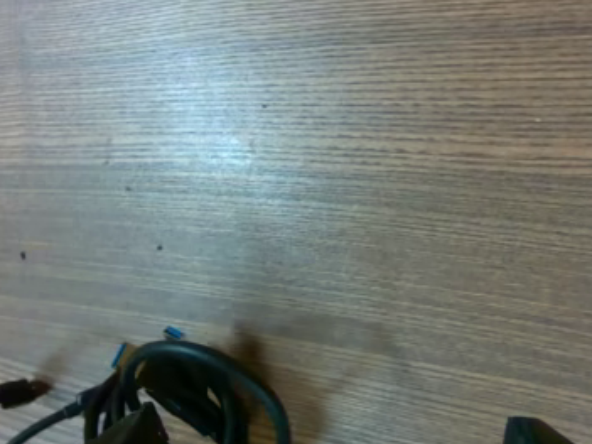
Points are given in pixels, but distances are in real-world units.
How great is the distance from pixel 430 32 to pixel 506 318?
0.392 feet

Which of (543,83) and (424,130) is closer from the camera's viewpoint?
(543,83)

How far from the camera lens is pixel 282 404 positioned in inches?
10.30

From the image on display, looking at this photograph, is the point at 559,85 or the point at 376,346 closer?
the point at 559,85

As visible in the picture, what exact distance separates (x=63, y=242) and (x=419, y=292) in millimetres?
205

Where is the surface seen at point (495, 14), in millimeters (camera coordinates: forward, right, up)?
(210, 78, 81)

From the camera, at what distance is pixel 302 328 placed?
0.835ft

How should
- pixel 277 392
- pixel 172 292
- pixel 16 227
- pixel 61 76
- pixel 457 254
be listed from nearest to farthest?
1. pixel 457 254
2. pixel 277 392
3. pixel 172 292
4. pixel 61 76
5. pixel 16 227

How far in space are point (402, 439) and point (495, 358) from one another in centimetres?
5.7

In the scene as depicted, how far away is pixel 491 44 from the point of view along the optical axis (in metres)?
0.211

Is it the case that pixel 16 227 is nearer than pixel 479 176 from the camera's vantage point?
No

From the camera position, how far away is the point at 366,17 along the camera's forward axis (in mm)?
233

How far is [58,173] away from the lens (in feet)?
1.043

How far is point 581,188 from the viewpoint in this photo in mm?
199

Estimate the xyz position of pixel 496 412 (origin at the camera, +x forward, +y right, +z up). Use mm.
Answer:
(217, 83, -79)

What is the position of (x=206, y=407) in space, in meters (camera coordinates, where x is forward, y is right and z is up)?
(0.264, -0.042, -0.090)

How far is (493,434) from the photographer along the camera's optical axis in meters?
0.218

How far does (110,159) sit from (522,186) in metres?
0.209

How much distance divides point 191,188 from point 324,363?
0.108 m

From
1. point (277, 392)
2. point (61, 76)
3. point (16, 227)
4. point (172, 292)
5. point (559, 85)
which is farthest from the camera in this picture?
point (16, 227)

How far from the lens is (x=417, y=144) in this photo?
22.6 cm

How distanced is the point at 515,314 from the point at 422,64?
0.108 metres

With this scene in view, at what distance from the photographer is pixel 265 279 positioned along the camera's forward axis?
0.262 metres
